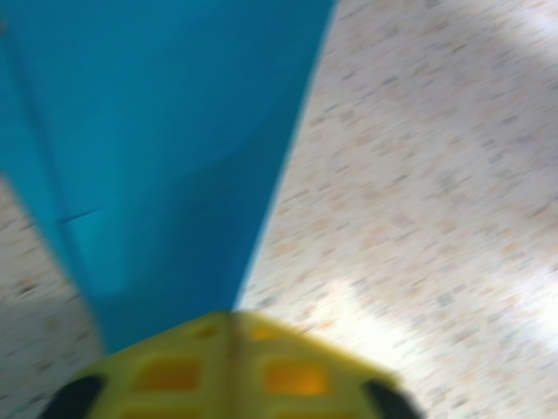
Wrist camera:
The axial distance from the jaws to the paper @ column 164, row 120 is 0.049 m.
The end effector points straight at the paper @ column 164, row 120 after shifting 0.021 m to the left and 0.034 m up.
